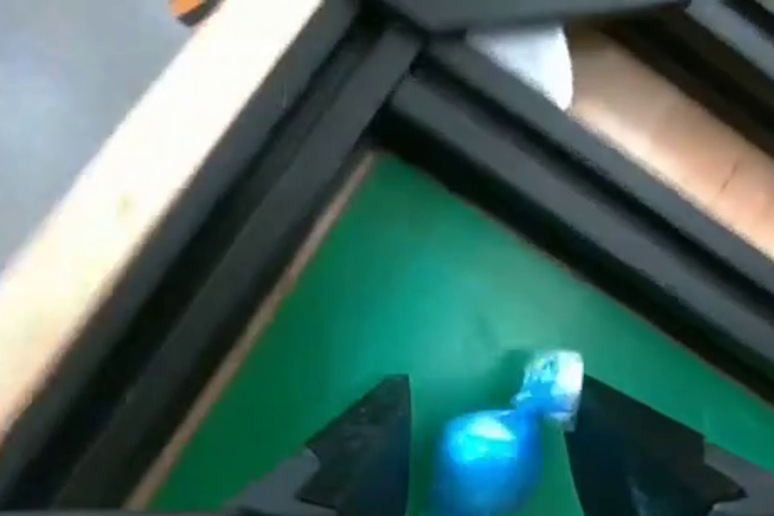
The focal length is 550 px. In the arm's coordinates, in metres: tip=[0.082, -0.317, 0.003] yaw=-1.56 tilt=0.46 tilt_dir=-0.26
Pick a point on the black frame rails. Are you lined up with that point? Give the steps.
Black frame rails: at (569, 160)
Where the gripper would land: (495, 399)
Gap right in the image ≈ 0.015 m
Gap up in the image ≈ 0.048 m
Image right, in the arm's axes = (cos(yaw), sin(yaw)) = (cos(-1.56), sin(-1.56)) = (0.011, -1.000)
Image up, in the arm's axes = (-sin(yaw), cos(yaw)) = (1.000, 0.011)
Move = gap right × image right + gap up × image up = 0.015 × (0.011, -1.000) + 0.048 × (1.000, 0.011) = (0.048, -0.014) m
Target = tip + move = (0.082, -0.317) + (0.048, -0.014) = (0.130, -0.331) m
Distance to move = √(0.048² + (-0.014)²) = 0.050 m
Lined up (within 0.02 m)? 0.050 ≥ 0.02, so no
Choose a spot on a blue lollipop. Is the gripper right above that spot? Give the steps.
Blue lollipop: at (483, 454)
Where the gripper would land: (495, 399)
Gap right in the image ≈ -0.004 m
Gap up in the image ≈ -0.009 m
Image right, in the arm's axes = (cos(yaw), sin(yaw)) = (cos(-1.56), sin(-1.56)) = (0.011, -1.000)
Image up, in the arm's axes = (-sin(yaw), cos(yaw)) = (1.000, 0.011)
Move = gap right × image right + gap up × image up = -0.004 × (0.011, -1.000) + (-0.009) × (1.000, 0.011) = (-0.009, 0.004) m
Target = tip + move = (0.082, -0.317) + (-0.009, 0.004) = (0.073, -0.313) m
Distance to move = √((-0.009)² + 0.004²) = 0.010 m
Lined up (within 0.02 m)? 0.010 < 0.02, so yes
